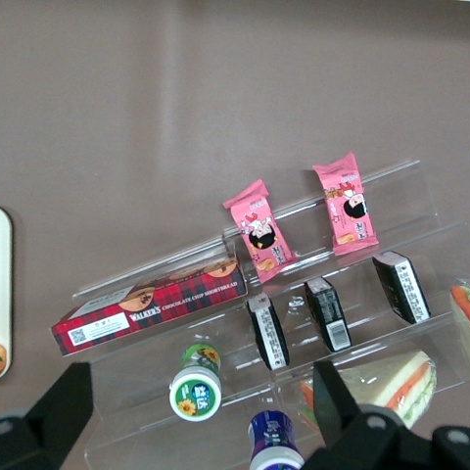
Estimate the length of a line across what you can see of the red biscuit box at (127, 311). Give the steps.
Real size ≈ 23.9 cm
Edge pixels: (53, 336), (242, 273)
Size in the image = √((242 - 53)² + (336 - 273)²) = 199 px
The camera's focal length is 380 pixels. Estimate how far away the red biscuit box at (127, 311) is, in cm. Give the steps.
Depth = focal length × real size / size in the image = 380 × 23.9 / 199 = 45.6 cm
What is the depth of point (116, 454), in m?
0.56
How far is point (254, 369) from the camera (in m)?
0.55
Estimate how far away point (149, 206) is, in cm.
54.7
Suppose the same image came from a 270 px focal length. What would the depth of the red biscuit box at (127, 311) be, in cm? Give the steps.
Depth = focal length × real size / size in the image = 270 × 23.9 / 199 = 32.4 cm
